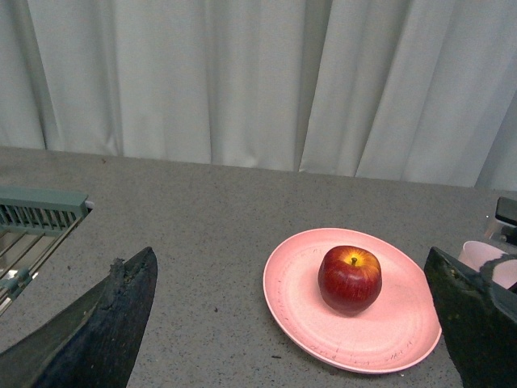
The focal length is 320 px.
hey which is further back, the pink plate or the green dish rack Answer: Looking at the pink plate and the green dish rack, the one further back is the green dish rack.
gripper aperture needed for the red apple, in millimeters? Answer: The estimated width of the red apple is 73 mm.
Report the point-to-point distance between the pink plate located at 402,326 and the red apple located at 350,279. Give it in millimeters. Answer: The pink plate located at 402,326 and the red apple located at 350,279 are 103 mm apart.
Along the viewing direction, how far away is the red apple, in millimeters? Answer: The camera depth at the red apple is 369 mm.
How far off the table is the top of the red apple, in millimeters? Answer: Measured up from the table, the highest point of the red apple is at 81 mm.
